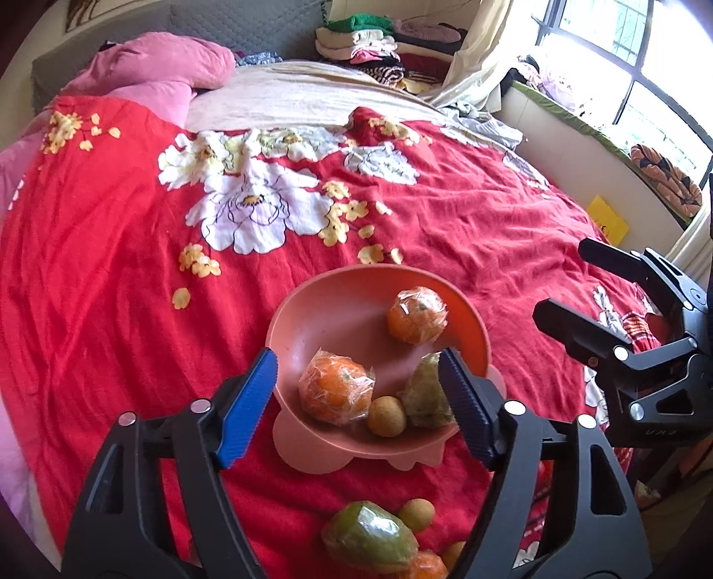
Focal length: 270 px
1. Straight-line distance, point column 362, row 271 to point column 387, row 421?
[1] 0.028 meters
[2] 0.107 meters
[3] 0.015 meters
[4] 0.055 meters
[2]
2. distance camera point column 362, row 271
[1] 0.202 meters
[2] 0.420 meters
[1]
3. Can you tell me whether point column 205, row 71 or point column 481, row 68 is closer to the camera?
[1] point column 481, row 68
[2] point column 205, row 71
[2]
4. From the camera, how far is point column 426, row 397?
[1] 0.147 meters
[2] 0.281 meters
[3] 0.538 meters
[1]
